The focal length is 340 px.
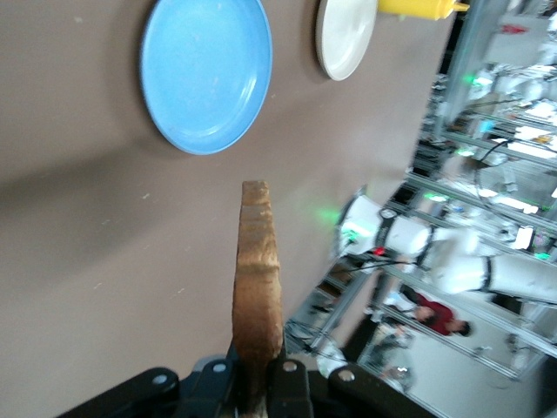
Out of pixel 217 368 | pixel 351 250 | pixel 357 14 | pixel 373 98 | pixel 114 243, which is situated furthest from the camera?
pixel 351 250

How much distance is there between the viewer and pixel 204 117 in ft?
1.414

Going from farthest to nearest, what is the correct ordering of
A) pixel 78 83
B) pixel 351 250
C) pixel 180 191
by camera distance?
pixel 351 250 > pixel 180 191 > pixel 78 83

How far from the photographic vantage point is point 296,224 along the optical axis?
78.1 centimetres

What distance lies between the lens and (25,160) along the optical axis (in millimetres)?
296

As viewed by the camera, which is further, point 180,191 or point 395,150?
point 395,150

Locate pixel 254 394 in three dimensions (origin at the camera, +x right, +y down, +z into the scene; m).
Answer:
(-0.010, 0.068, 0.125)

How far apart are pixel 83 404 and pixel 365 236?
97.4 cm

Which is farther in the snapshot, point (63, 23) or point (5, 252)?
point (5, 252)

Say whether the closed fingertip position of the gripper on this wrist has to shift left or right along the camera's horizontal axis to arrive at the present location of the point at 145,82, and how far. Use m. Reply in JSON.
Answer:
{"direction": "left", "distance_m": 0.126}

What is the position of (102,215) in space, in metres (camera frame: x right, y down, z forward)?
(-0.201, 0.003, 0.376)

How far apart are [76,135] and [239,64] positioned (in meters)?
0.222

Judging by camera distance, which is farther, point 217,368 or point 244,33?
point 244,33

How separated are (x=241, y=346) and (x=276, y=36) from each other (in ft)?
1.573

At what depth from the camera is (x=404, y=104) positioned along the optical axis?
1.090 metres

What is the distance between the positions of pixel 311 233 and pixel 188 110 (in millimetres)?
534

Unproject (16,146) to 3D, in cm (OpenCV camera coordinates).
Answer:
(-22.8, -5.7, 28.8)

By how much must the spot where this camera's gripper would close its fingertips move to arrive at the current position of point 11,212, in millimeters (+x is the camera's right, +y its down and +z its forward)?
(-234, -63, 138)

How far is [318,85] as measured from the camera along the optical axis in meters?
0.634

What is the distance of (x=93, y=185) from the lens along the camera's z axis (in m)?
0.356

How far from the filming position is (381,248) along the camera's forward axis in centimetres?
106.5

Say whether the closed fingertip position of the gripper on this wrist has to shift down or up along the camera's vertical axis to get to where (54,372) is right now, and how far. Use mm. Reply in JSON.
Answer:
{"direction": "down", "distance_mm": 129}

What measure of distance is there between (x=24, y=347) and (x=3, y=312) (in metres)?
0.056

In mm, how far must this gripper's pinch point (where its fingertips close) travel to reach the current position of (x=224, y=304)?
518

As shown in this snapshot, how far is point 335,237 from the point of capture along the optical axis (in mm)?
1039

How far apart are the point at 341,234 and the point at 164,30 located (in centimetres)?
81.8

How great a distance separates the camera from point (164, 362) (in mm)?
575
